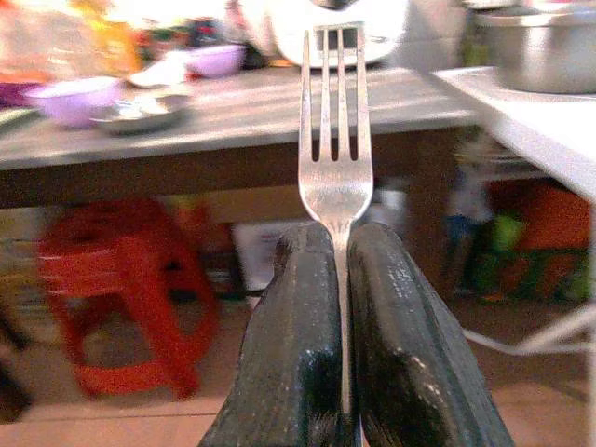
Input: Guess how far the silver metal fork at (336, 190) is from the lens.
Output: 12cm
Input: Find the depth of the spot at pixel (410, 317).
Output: 6cm
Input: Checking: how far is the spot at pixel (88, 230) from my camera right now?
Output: 87cm
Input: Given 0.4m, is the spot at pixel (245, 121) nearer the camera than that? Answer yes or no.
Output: No
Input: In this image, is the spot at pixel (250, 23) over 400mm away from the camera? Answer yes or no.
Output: Yes
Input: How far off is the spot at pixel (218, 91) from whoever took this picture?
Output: 80cm
